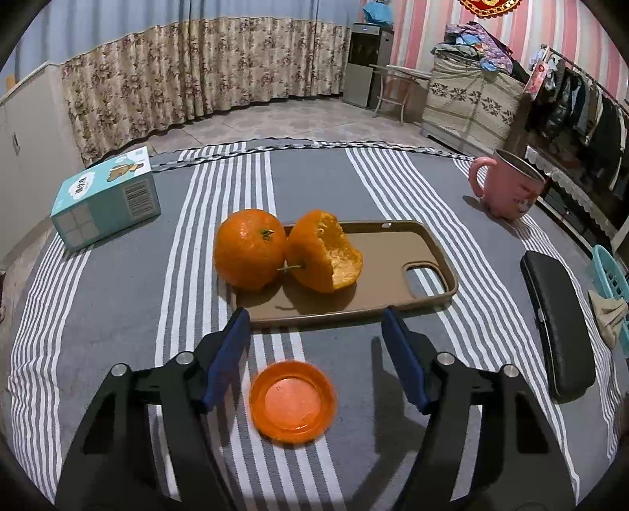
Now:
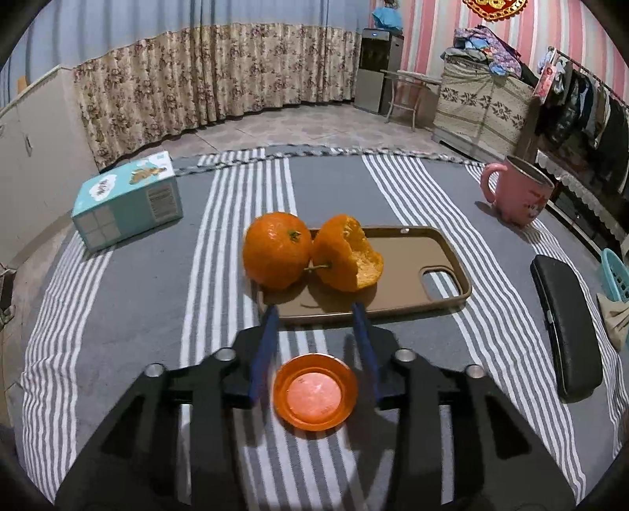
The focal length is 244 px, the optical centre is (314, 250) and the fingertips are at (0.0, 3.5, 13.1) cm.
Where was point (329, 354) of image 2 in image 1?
[306, 358]
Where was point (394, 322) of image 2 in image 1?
[376, 322]
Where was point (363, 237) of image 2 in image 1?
[340, 233]
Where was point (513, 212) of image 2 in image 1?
[502, 207]
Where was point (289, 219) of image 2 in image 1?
[262, 216]
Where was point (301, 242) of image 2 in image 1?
[274, 240]
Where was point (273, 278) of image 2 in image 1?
[246, 279]
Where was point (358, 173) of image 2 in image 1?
[342, 167]
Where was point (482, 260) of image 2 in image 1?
[469, 255]
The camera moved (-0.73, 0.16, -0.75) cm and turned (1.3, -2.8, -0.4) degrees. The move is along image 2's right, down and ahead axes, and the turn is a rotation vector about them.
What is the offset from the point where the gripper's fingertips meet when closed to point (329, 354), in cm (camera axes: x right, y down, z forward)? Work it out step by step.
Same point in image 1: (306, 358)
Lens distortion: too large to triangulate
Depth by eye ≈ 12.6 cm
Right of the camera ≈ 0.8 cm
Down from the camera ≈ 5.8 cm
Offset = (right, down, depth) - fingertips = (0.8, 5.8, 12.6) - (0.0, 3.5, 13.1) = (0.8, 2.3, -0.5) cm
Between the fingers? no
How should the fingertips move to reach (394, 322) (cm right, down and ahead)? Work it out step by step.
Same point in image 1: (376, 322)
Lens distortion: small
With the camera's turn undone = (376, 322) rotated by (-1.3, 2.8, 0.4) degrees = (389, 330)
Parallax in y = 330 - 322 = 8 px, too small to triangulate
Depth by eye ≈ 14.1 cm
Right of the camera ≈ 5.0 cm
Down from the camera ≈ 4.5 cm
Offset = (right, down, depth) - fingertips = (5.0, 4.5, 14.1) - (0.0, 3.5, 13.1) = (5.0, 1.0, 1.0) cm
Between the fingers? no
